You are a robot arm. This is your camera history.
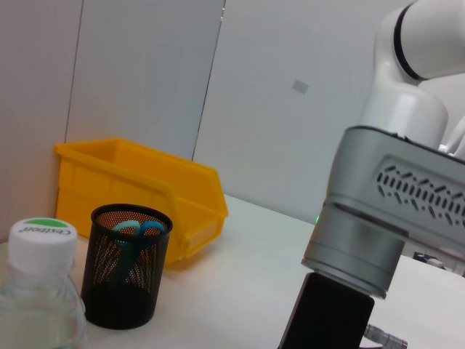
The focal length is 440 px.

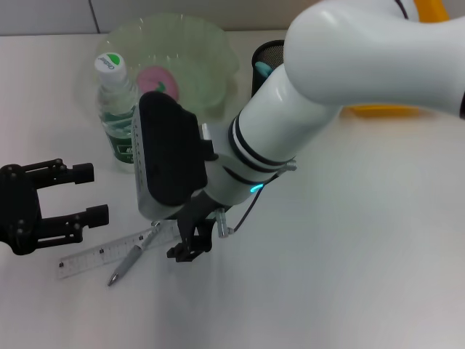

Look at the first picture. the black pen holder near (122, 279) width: 8 centimetres
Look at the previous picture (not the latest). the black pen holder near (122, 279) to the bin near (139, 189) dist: 15 centimetres
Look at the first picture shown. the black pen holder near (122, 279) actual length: 13 centimetres
